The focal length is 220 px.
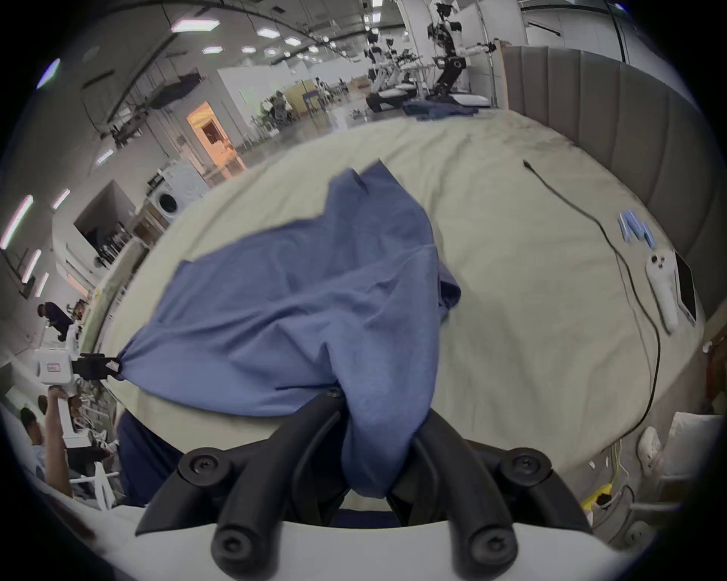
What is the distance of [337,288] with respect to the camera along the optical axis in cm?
21.0

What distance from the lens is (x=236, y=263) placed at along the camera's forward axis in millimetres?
358

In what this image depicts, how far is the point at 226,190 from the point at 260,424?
3.264 ft

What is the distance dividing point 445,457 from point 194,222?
3.321ft

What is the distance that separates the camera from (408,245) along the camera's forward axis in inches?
10.25

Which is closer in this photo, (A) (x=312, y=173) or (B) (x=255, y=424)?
(B) (x=255, y=424)

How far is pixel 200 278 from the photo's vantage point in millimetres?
374

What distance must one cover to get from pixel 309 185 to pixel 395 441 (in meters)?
0.530

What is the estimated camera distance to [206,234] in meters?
0.525

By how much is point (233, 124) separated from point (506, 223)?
324.44 inches

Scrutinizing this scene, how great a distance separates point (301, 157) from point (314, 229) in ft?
1.741

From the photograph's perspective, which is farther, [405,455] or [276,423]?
[276,423]

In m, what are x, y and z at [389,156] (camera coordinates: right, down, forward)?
(0.065, -0.335, 0.465)

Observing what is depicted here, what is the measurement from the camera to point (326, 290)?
211mm

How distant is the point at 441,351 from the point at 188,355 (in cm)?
34.4

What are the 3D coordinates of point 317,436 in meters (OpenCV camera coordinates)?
(-0.017, 0.054, 0.067)

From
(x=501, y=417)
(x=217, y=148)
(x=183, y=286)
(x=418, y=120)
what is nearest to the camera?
(x=501, y=417)

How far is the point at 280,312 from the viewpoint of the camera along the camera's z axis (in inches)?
8.39

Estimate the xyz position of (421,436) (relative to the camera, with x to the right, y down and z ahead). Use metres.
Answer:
(0.021, 0.053, 0.065)

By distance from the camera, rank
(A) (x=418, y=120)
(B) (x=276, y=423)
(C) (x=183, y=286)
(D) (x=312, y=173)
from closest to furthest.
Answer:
1. (B) (x=276, y=423)
2. (C) (x=183, y=286)
3. (D) (x=312, y=173)
4. (A) (x=418, y=120)

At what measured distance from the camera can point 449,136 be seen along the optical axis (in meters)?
0.474

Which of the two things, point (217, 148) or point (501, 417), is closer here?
point (501, 417)

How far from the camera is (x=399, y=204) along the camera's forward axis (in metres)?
0.312
